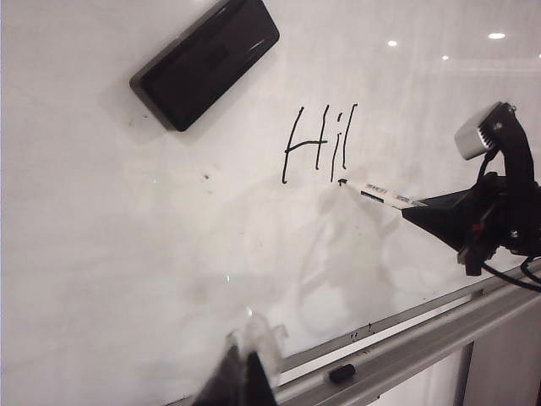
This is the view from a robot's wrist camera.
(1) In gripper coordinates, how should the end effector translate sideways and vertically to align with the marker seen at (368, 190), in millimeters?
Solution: 111 millimeters right, 120 millimeters down
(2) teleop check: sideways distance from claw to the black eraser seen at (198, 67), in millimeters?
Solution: 53 millimeters left
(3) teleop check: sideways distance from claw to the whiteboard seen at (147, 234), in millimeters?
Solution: 103 millimeters left
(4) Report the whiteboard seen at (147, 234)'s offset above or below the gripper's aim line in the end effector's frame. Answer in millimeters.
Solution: 101 millimeters down
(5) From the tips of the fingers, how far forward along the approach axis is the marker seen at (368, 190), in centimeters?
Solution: ~32.9 centimeters
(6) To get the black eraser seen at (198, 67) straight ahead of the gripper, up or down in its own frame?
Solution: up
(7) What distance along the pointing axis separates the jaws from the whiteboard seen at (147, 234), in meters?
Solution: ~0.207 meters
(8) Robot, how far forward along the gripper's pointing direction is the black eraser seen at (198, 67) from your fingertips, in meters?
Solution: ~0.239 meters
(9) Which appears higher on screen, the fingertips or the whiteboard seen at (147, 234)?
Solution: the whiteboard seen at (147, 234)
